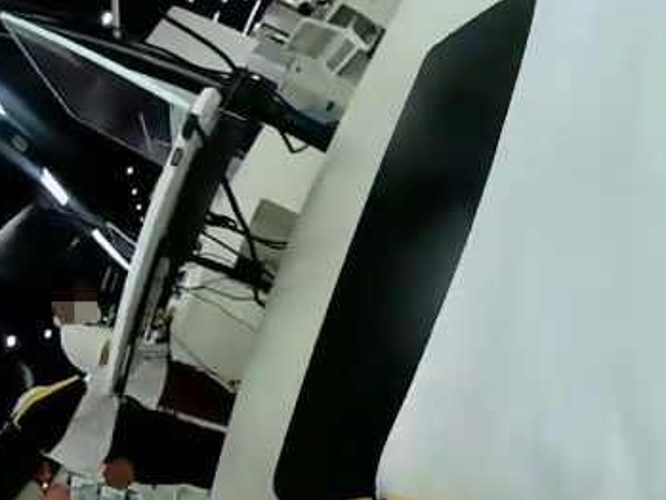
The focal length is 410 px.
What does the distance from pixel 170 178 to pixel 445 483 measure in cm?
28.4

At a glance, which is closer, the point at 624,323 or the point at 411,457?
the point at 624,323

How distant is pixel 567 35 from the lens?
0.130 metres

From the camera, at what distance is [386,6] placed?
7.489ft

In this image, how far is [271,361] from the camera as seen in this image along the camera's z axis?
287mm

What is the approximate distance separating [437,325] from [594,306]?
60mm

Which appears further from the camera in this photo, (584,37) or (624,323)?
(584,37)

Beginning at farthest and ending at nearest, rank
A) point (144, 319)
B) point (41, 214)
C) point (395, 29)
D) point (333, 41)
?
1. point (333, 41)
2. point (41, 214)
3. point (395, 29)
4. point (144, 319)

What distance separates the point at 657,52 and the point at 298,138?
451mm

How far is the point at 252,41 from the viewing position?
13.116 ft

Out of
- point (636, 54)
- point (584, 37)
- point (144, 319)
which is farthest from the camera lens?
point (144, 319)

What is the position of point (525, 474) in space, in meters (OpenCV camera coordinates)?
(0.043, 0.049, 0.072)

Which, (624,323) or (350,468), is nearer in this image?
(624,323)

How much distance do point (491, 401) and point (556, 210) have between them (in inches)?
2.24

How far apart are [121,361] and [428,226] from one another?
0.879ft

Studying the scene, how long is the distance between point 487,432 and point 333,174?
290mm

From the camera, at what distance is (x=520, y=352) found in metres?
0.092

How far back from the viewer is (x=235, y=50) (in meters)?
3.953

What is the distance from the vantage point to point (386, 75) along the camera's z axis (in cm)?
35.5

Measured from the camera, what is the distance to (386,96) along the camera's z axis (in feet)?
1.053

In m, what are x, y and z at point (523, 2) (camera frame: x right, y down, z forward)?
(0.099, -0.146, 0.178)

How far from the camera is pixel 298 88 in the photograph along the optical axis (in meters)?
3.545

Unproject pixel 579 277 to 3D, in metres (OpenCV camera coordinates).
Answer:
(0.060, 0.005, 0.085)
